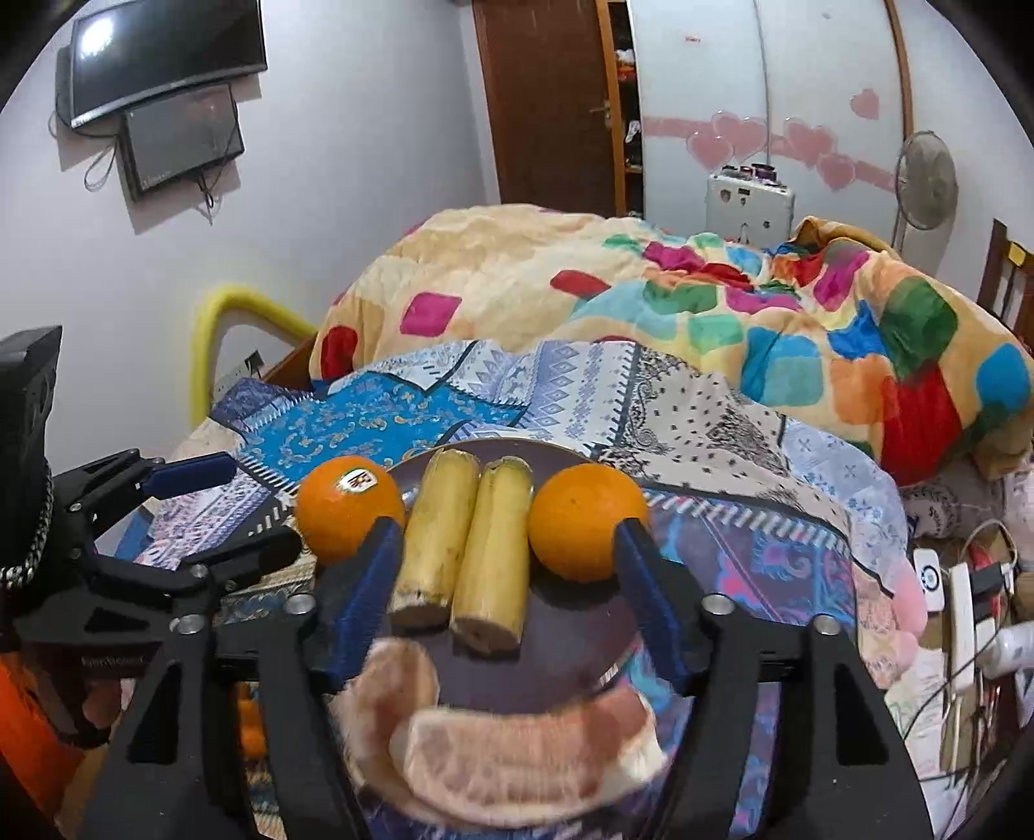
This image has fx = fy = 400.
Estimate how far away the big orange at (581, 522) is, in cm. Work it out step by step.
Actual span: about 6.0 cm
Edges: (549, 568), (619, 471)
Span in pixels = sqrt((619 - 549)^2 + (568 - 471)^2) = 120 px
Distance from the camera = focal length * actual span / span in pixels = 400 * 6.0 / 120 = 20.0 cm
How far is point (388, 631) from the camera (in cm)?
19.2
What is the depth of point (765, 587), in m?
0.183
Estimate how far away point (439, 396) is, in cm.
46.7
